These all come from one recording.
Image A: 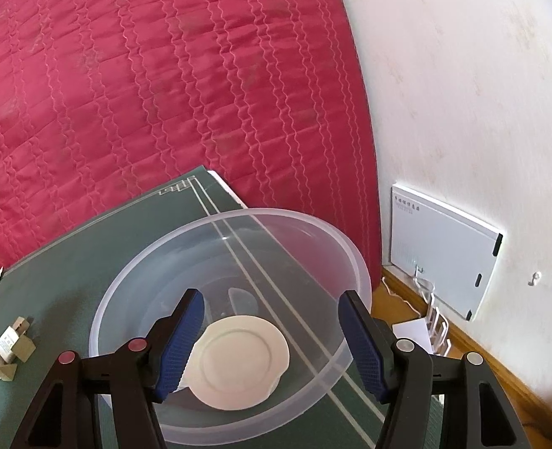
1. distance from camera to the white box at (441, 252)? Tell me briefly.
Somewhere near 65.5 cm.
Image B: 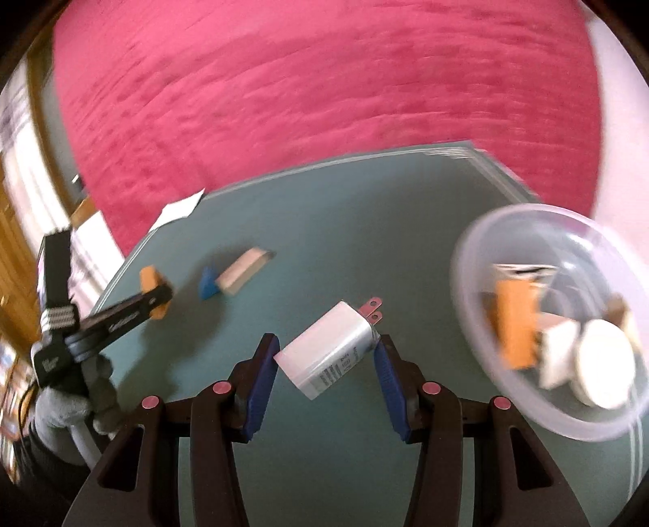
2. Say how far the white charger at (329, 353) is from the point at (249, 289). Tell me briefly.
17.1 cm or so.
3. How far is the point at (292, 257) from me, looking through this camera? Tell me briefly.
Approximately 27.4 cm.
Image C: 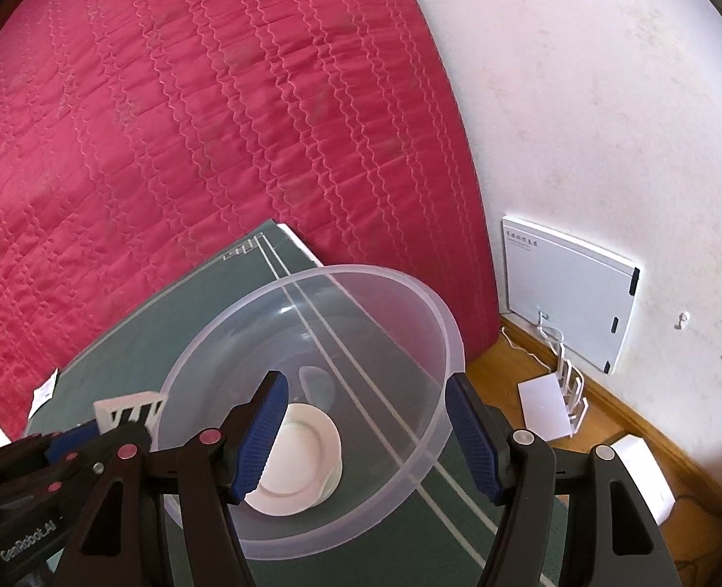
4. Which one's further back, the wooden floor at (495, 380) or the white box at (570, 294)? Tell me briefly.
The wooden floor sits farther back.
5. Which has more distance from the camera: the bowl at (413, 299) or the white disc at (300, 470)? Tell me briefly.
The bowl is further.
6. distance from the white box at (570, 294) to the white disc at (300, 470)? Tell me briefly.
That's roughly 72.9 cm.
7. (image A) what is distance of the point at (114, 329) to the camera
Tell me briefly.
It's 17.8 cm away.
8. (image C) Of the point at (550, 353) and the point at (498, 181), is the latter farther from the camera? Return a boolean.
false
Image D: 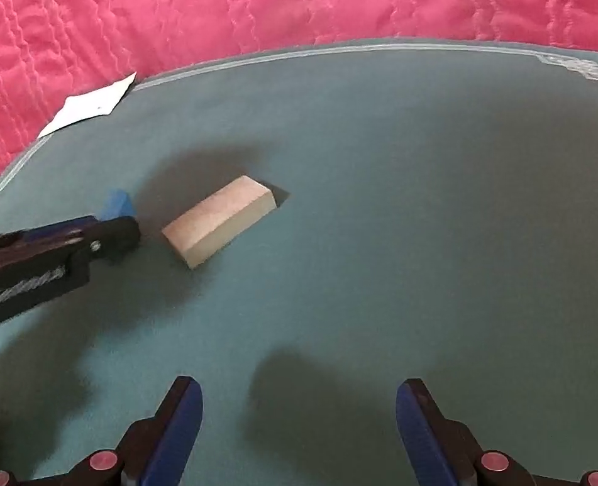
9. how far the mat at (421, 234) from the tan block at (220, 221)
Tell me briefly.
About 10.2 cm.
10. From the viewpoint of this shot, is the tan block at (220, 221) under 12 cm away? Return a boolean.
false
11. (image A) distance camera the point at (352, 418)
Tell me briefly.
The point at (352, 418) sits about 11.2 cm away.
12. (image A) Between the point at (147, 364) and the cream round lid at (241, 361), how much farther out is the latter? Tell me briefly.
It's 7.6 cm farther away.
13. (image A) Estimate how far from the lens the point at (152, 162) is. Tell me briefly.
I'd say 51.9 cm.
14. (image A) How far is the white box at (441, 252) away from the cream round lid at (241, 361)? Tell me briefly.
I'd say 72.5 cm.
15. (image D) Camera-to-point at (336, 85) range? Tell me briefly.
Looks like 33.3 cm.
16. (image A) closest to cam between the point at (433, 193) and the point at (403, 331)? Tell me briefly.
The closer one is the point at (433, 193).
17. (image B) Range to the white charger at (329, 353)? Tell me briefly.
Somewhere near 10.3 cm.
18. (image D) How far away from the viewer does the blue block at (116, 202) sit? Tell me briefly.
It's 20.9 cm away.
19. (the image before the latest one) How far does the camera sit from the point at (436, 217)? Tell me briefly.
I'd estimate 69.6 cm.
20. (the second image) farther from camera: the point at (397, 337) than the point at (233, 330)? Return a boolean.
false
